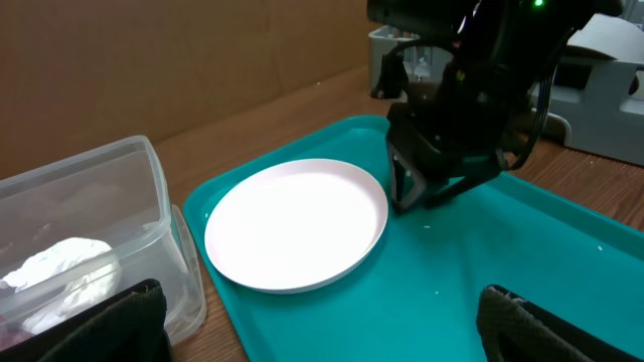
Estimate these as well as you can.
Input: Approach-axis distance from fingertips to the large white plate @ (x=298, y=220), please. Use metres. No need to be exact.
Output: about 0.22 metres
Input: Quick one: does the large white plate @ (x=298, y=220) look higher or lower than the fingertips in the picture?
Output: higher
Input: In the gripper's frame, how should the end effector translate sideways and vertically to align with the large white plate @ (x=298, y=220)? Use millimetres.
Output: left by 26 millimetres, down by 117 millimetres
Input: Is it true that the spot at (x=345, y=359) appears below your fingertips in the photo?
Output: yes
